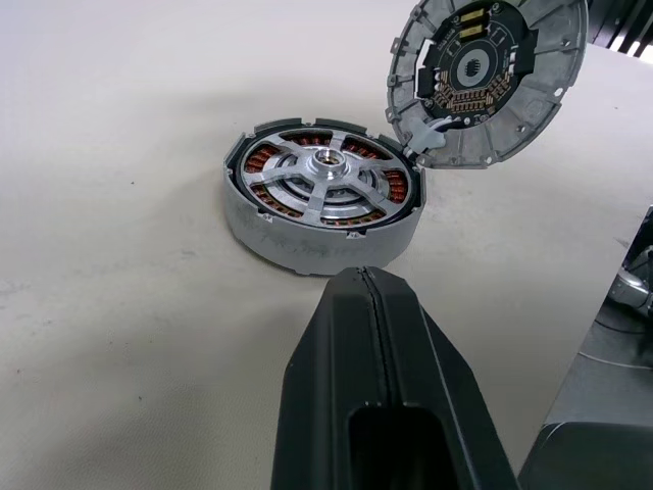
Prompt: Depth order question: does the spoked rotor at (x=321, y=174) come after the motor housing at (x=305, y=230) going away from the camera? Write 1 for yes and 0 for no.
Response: 1

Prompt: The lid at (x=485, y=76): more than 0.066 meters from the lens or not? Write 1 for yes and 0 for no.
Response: 1

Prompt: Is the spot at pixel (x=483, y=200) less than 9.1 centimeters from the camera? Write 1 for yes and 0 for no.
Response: 0

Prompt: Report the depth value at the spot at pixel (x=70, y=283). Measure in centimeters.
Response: 14.0

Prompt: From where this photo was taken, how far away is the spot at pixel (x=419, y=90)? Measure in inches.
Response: 7.1

